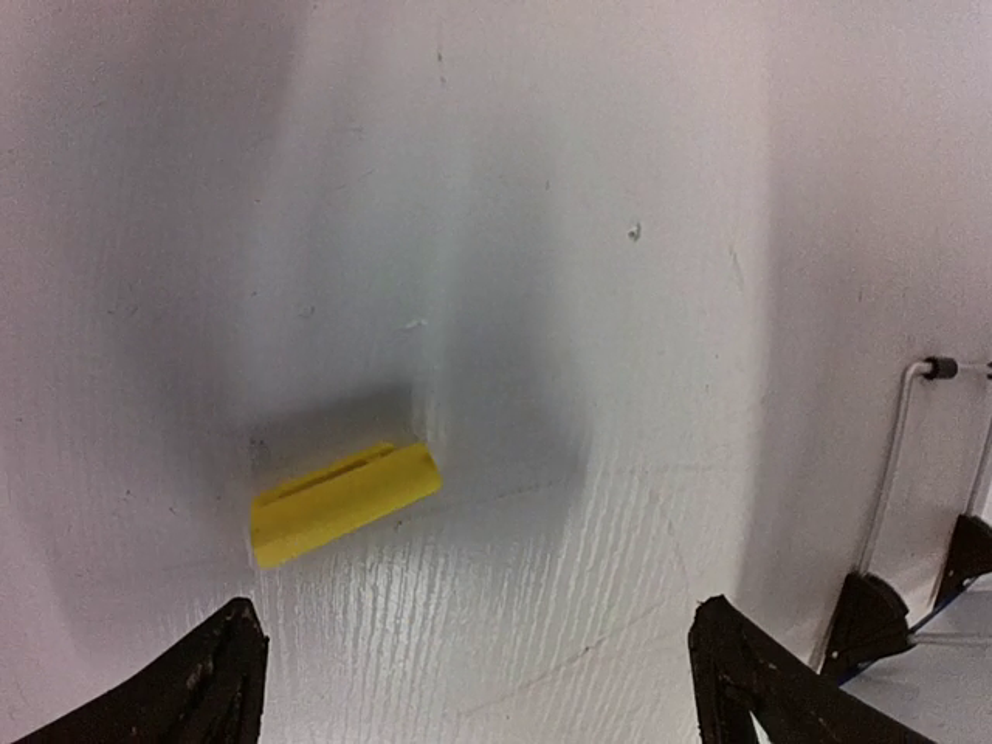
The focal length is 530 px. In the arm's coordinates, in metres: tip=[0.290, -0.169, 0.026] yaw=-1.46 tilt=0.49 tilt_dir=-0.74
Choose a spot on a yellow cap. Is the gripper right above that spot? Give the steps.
Yellow cap: at (326, 504)
Where the gripper would land: (439, 563)
Offset right in the image ~ -0.026 m
Offset up in the image ~ 0.022 m
Image right, in the arm's axes = (cos(yaw), sin(yaw)) = (cos(-1.46), sin(-1.46)) = (0.111, -0.994)
Image up, in the arm's axes = (-sin(yaw), cos(yaw)) = (0.994, 0.111)
Move = offset right * image right + offset up * image up = -0.026 * (0.111, -0.994) + 0.022 * (0.994, 0.111) = (0.019, 0.028) m
New position = tip + move = (0.290, -0.169) + (0.019, 0.028) = (0.309, -0.141) m
Distance to move = sqrt(0.019**2 + 0.028**2) = 0.034 m
Lined up (within 0.02 m)? 0.034 >= 0.02, so no
